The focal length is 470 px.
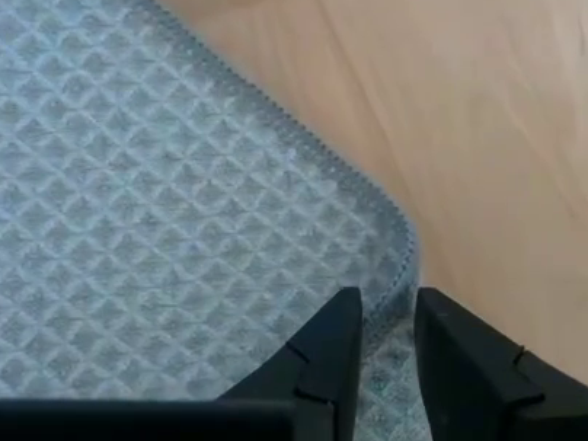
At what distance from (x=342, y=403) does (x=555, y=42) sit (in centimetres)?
12.9

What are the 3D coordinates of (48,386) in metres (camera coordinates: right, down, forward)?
(-0.055, 0.038, 0.112)

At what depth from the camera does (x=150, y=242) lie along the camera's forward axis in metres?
0.12

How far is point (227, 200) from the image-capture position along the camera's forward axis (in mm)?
120

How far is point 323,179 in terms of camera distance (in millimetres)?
121

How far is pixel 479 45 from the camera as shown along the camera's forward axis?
133 millimetres

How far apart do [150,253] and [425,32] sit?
0.314 ft

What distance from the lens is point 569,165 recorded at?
0.426ft

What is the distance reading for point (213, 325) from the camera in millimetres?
116

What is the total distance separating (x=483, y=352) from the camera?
69mm

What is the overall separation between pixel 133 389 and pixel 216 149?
0.06 meters

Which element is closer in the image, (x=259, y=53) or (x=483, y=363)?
(x=483, y=363)

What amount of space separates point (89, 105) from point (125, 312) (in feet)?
0.17

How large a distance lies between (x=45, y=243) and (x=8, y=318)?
0.02m

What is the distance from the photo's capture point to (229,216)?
119 mm

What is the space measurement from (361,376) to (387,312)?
17mm

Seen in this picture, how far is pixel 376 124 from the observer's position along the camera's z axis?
127 mm

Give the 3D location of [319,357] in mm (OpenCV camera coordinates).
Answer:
(4, 20, 70)

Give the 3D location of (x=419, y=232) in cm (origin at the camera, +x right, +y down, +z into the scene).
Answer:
(3.4, 0.3, 12.4)

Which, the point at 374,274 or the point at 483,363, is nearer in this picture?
the point at 483,363
